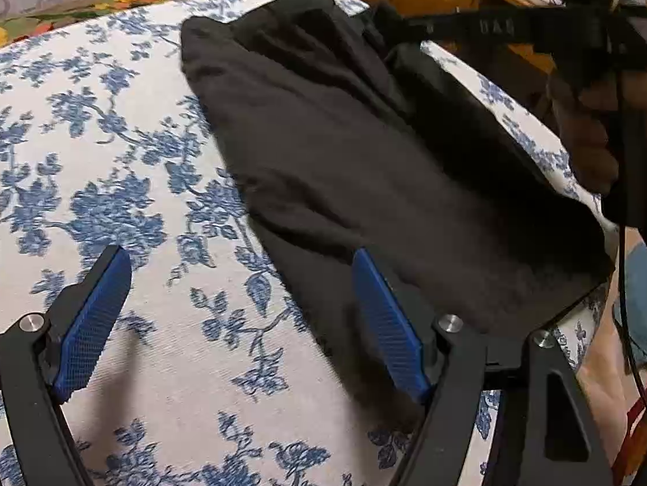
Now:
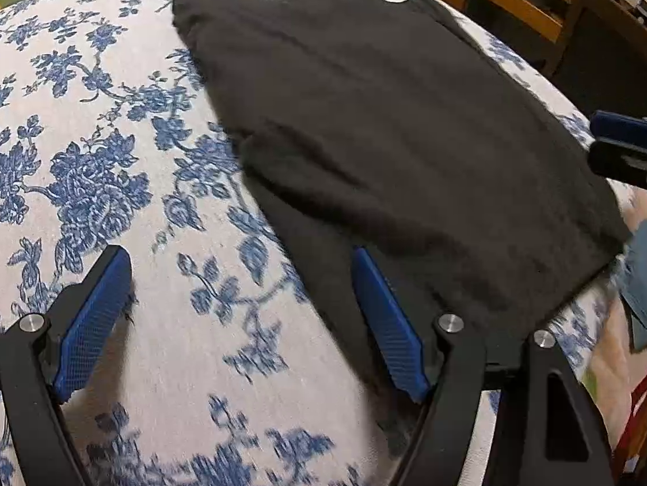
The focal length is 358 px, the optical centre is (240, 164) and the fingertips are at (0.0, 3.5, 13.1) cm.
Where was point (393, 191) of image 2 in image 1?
[382, 229]
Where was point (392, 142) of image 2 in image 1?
[382, 185]
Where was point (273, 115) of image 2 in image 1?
[277, 164]
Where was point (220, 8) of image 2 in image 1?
[227, 59]
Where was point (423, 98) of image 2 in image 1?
[413, 148]
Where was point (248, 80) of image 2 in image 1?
[253, 129]
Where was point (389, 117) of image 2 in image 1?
[380, 167]
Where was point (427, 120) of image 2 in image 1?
[416, 168]
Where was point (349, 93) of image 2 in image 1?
[345, 142]
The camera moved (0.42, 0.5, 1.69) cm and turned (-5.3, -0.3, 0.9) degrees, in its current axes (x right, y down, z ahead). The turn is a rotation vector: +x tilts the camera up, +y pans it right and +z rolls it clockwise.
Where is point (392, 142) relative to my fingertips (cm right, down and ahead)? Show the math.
Same point in image 1: (382, 185)
Lens distortion: too large to triangulate
Depth by eye ≈ 15.3 cm
Right of the camera ≈ 6.9 cm
Down from the camera ≈ -1.0 cm
From the fingertips = (right, down, depth) − fingertips = (6.9, -1.0, 15.3) − (0.0, 3.5, 13.1) = (6.9, -4.5, 2.2) cm
If I closed now, would that point be between the fingertips? no
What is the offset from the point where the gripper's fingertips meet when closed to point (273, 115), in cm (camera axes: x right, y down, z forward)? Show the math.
Same point in image 1: (277, 164)
Lens distortion: small
With the camera's turn undone = (277, 164) rotated by (5.3, 0.3, -0.9) degrees = (279, 130)
Shift in y = 130 − 115 = 15 px
Pixels from centre = 130 − 164 = -34 px
Depth = (focal length × move down − pixels from centre × move ahead) ÷ shift = (358 × 0.5 − (-34) × 1.69) ÷ 15 = (179 − (-57.46)) ÷ 15 = 236.46 ÷ 15 = 15.8 cm
Right of the camera = (x − centre x) × depth ÷ focal length = (273 − 240) × 15.8 ÷ 358 = 1.5 cm
Down from the camera = (y − centre y) × depth ÷ focal length = (115 − 164) × 15.8 ÷ 358 = -2.2 cm
From the fingertips = (right, down, depth) − fingertips = (1.5, -2.2, 15.8) − (0.0, 3.5, 13.1) = (1.5, -5.7, 2.7) cm
If I closed now, would that point be between the fingertips? no
